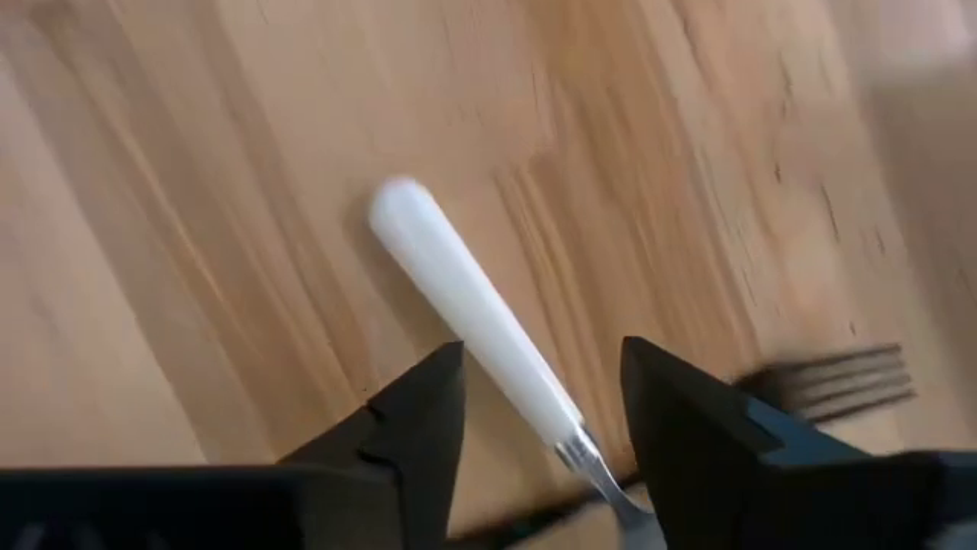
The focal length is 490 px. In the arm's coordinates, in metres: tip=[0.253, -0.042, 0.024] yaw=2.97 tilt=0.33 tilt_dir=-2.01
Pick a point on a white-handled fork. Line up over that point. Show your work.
White-handled fork: pixel (475, 312)
Spot straight below the gripper: (526, 338)
Gap right in the image: about -0.014 m
Gap up in the image: about 0.008 m
Image right, in the arm's axes = (cos(yaw), sin(yaw)) = (cos(2.97), sin(2.97)) = (-0.985, 0.171)
Image up, in the arm's axes = (-sin(yaw), cos(yaw)) = (-0.171, -0.985)
Move = gap right * image right + gap up * image up = -0.014 * (-0.985, 0.171) + 0.008 * (-0.171, -0.985) = (0.012, -0.010) m
New position = tip + move = (0.253, -0.042) + (0.012, -0.010) = (0.265, -0.052) m
Distance to move = sqrt(0.012^2 + (-0.010)^2) = 0.016 m
Lined up to begin with (within 0.02 m)? 0.016 < 0.02, so yes
